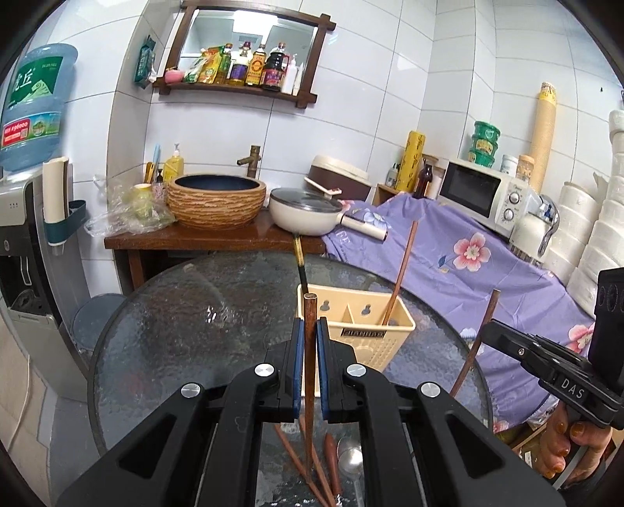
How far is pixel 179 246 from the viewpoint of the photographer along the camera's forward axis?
0.680 metres

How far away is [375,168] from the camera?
129.6cm

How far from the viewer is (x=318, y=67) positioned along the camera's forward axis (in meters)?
0.903

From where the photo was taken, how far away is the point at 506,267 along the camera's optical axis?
631mm

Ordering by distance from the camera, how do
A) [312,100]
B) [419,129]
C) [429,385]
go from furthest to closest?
[419,129] → [312,100] → [429,385]

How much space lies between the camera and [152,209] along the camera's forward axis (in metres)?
0.665

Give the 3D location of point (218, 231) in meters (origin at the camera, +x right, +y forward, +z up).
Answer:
(-0.316, 0.767, 0.104)

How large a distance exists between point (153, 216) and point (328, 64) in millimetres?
1080

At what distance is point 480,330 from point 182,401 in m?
0.196

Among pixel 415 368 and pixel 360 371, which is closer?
pixel 360 371

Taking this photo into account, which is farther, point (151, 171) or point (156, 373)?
point (151, 171)

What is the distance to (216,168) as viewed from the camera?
101.5 centimetres

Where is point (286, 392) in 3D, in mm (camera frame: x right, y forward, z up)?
(-9, 74, -45)

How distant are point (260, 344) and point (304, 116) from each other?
3.507 ft

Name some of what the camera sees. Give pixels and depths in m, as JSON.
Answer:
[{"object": "cream holder", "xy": [374, 332], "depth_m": 0.259}, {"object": "brown chopstick", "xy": [309, 374], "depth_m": 0.130}, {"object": "dark-handled utensil", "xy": [300, 259], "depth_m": 0.287}, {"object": "spoon", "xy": [351, 460], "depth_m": 0.217}, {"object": "worktop", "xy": [187, 324], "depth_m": 0.391}]

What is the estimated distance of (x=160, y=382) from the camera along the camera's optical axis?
27.1 cm

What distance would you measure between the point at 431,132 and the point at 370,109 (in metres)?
0.391

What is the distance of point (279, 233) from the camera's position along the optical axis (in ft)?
2.831
